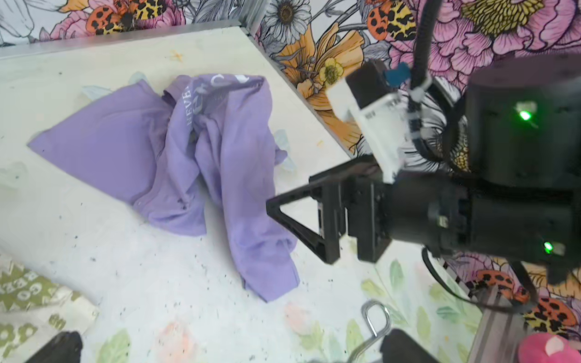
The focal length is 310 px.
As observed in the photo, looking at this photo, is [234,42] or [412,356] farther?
[234,42]

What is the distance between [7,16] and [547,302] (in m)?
0.95

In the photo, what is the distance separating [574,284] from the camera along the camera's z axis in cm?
60.1

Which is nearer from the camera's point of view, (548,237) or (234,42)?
(548,237)

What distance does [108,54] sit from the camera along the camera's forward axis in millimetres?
453

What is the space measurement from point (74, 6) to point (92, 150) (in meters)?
0.23

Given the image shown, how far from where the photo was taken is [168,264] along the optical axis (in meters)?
0.35

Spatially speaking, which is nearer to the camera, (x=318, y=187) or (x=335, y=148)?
(x=318, y=187)

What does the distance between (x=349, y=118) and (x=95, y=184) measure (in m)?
0.30

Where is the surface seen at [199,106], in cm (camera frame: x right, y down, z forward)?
(-11.9, -9.0, 38.3)

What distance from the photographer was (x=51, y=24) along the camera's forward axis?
1.355ft

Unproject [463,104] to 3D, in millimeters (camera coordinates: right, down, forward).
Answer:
(107, -46, 223)

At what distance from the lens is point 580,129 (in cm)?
19.4

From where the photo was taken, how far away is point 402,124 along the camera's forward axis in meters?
0.26

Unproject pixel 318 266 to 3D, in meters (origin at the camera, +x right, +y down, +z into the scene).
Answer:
(0.035, 0.116, 0.473)

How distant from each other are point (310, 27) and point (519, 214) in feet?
1.88

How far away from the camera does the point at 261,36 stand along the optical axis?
0.76 metres

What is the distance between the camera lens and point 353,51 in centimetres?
65.1

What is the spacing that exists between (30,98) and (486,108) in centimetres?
48.1

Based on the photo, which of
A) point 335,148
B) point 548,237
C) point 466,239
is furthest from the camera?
point 335,148

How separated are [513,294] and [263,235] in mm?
521

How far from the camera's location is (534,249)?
0.23 metres

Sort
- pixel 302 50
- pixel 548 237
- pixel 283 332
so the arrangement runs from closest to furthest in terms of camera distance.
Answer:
pixel 548 237, pixel 283 332, pixel 302 50
